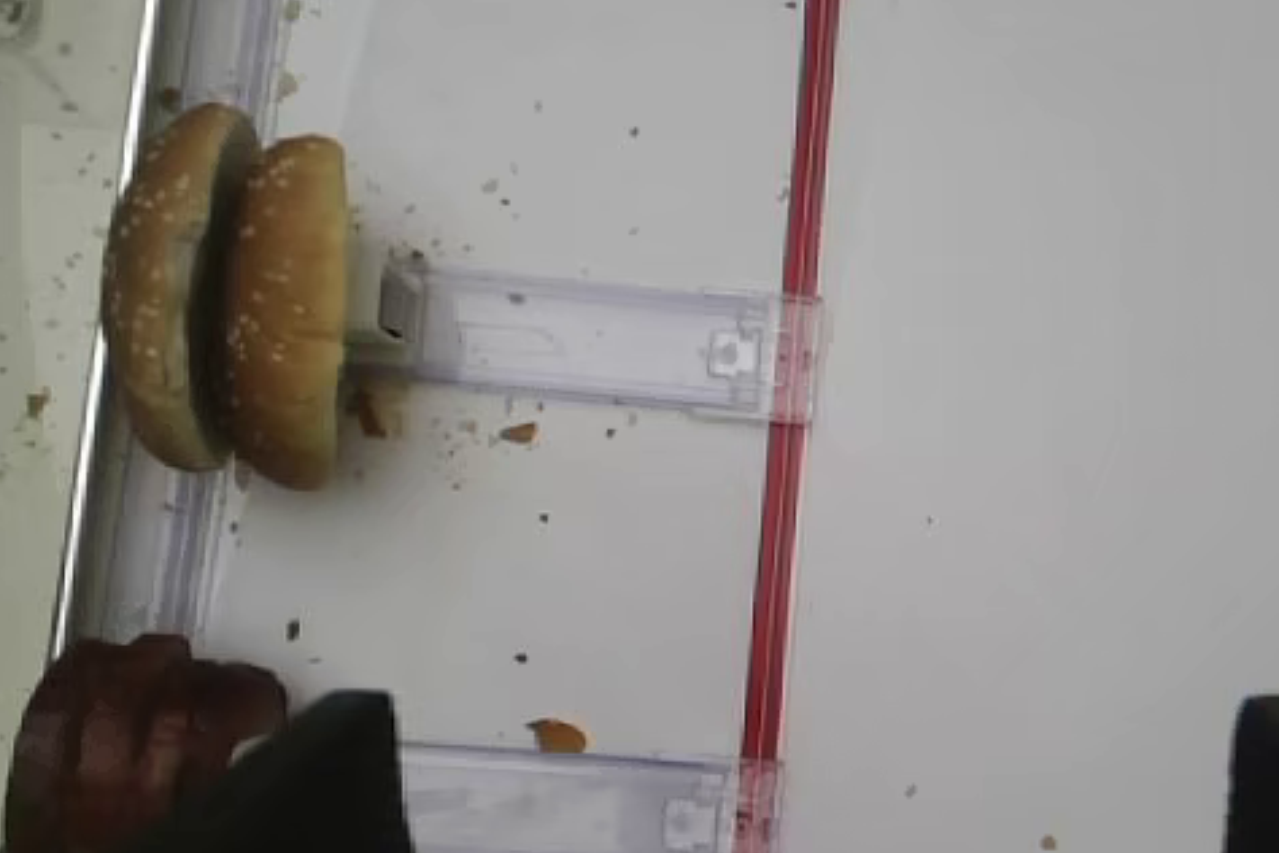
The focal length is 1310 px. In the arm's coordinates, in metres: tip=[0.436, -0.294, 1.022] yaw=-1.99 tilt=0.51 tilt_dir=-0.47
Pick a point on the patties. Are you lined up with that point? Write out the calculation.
Patties: pixel (125, 746)
Spot straight below the gripper: (782, 666)
Error right in the image ≈ -0.151 m
Error up in the image ≈ -0.015 m
Image right, in the arm's axes = (cos(yaw), sin(yaw)) = (cos(-1.99), sin(-1.99)) = (-0.407, -0.913)
Image up, in the arm's axes = (-sin(yaw), cos(yaw)) = (0.913, -0.407)
Move = error right · image right + error up · image up = -0.151 · (-0.407, -0.913) + (-0.015) · (0.913, -0.407) = (0.048, 0.144) m
New position = tip + move = (0.436, -0.294) + (0.048, 0.144) = (0.484, -0.150) m
Length of the move = √(0.048² + 0.144²) = 0.152 m
Lined up (within 0.02 m)? 0.152 ≥ 0.02, so no
